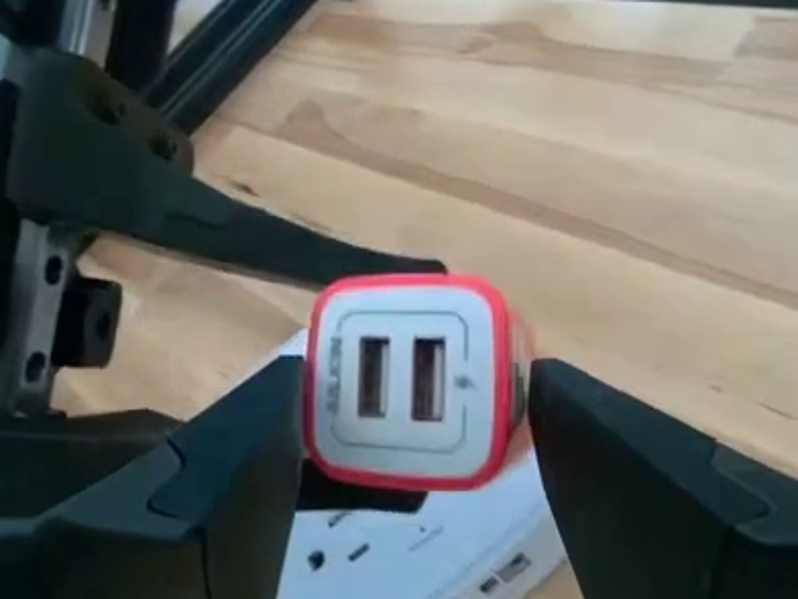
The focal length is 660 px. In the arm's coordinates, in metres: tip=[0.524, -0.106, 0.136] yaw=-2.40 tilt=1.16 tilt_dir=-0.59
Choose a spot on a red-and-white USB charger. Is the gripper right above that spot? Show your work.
Red-and-white USB charger: pixel (408, 410)
Where the gripper would land: (426, 393)
Offset right in the picture ≈ 0.000 m
Offset up in the picture ≈ -0.008 m
Picture right, in the arm's axes = (cos(yaw), sin(yaw)) = (cos(-2.40), sin(-2.40)) = (-0.737, -0.675)
Picture up, in the arm's axes = (-sin(yaw), cos(yaw)) = (0.675, -0.737)
Move = offset right × picture right + offset up × picture up = 0.000 × (-0.737, -0.675) + (-0.008) × (0.675, -0.737) = (-0.005, 0.006) m
Goal = tip + move = (0.524, -0.106) + (-0.005, 0.006) = (0.519, -0.100) m
Distance to move = √((-0.005)² + 0.006²) = 0.008 m
Lined up (within 0.02 m)? 0.008 < 0.02, so yes
